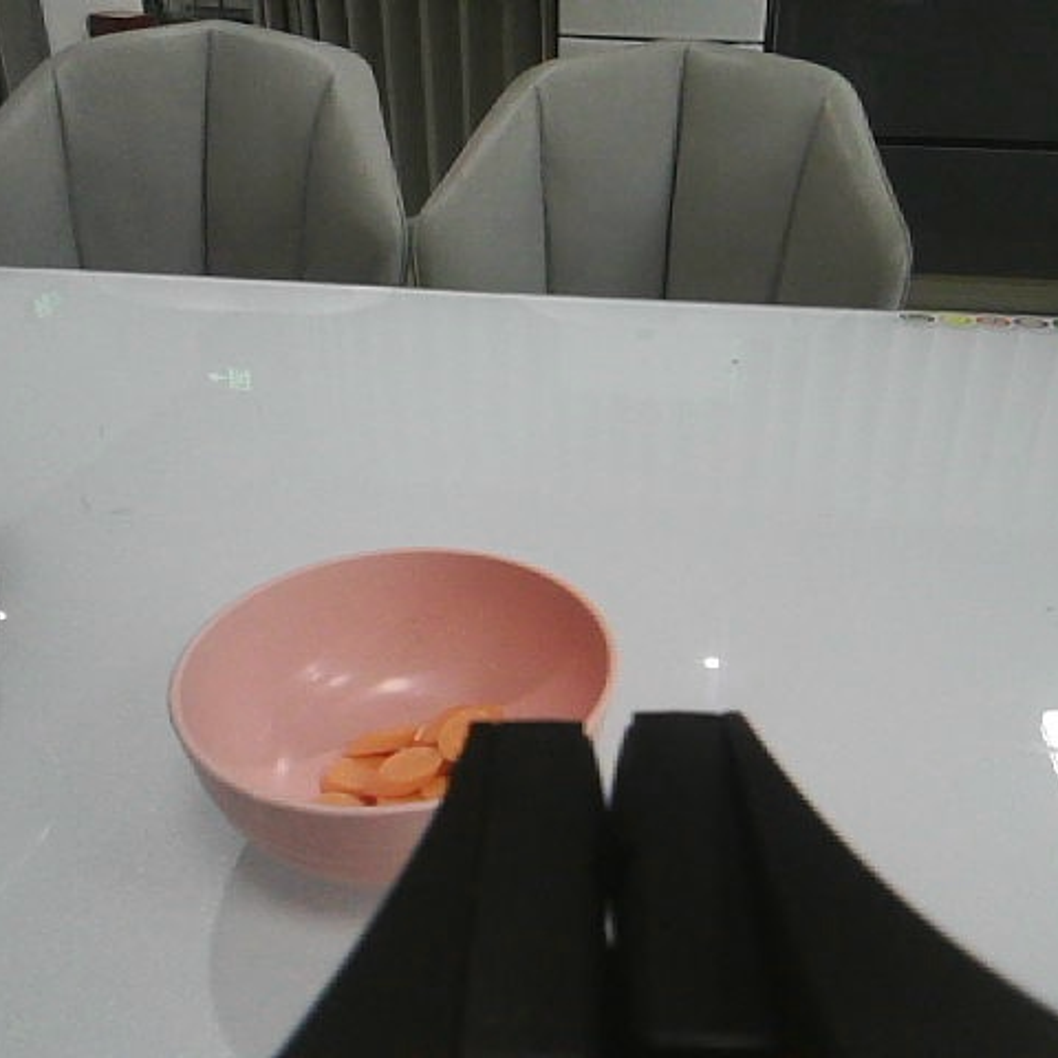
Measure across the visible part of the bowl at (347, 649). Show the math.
Actual size ≈ 13.2 cm
Opposite edges: (220, 806), (544, 573)
Size in pixels = √((544 − 220)² + (806 − 573)²) = 399 px
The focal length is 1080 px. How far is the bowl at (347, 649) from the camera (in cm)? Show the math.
Distance = focal length × actual size ÷ size in pixels = 1080 × 13.2 ÷ 399 = 35.7 cm
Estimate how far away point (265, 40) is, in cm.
109.3
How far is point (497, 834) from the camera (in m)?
0.10
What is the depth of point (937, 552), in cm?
50.2
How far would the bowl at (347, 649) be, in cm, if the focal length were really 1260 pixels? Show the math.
Distance = focal length × actual size ÷ size in pixels = 1260 × 13.2 ÷ 399 = 41.7 cm
